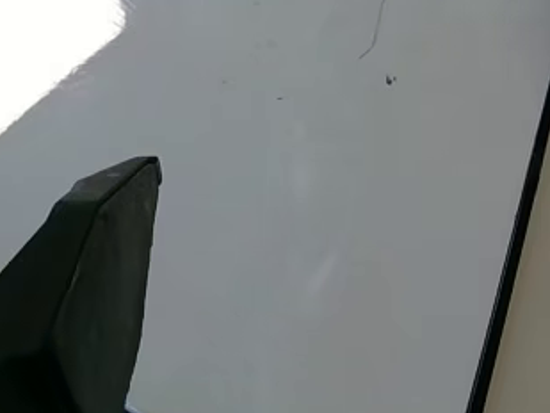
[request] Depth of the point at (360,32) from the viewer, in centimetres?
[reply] 22.0 centimetres
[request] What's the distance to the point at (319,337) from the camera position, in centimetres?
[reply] 17.4 centimetres
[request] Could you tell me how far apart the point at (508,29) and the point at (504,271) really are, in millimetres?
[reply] 98 millimetres
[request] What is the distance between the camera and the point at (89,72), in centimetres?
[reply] 17.5 centimetres
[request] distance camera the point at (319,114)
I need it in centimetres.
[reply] 20.1 centimetres
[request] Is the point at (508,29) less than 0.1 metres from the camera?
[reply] No
